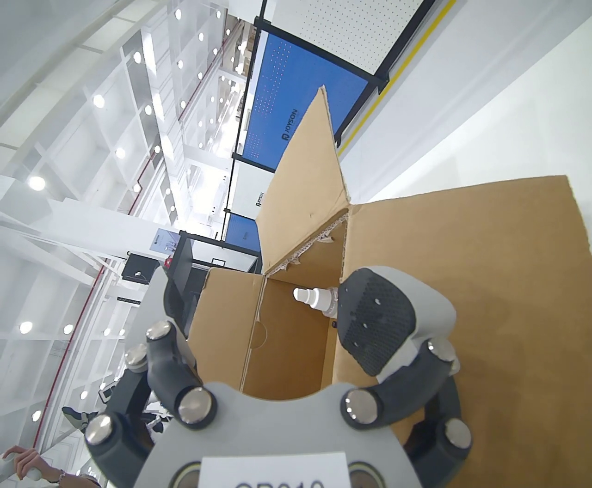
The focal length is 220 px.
Could you estimate how far the box at pixel (463, 278) is from the camera? Answer in a sentence.
The estimated depth of the box at pixel (463, 278) from the camera is 0.11 metres.
closest to cam between the spot at pixel (283, 33) and the spot at pixel (261, 167)? Answer in a sentence.
Of the spot at pixel (283, 33) and the spot at pixel (261, 167), the shallower in depth is the spot at pixel (283, 33).
the spot at pixel (292, 97) vs the spot at pixel (358, 30), which is further away
Answer in a sentence.
Of the spot at pixel (292, 97) and the spot at pixel (358, 30), the camera is farther from the spot at pixel (292, 97).
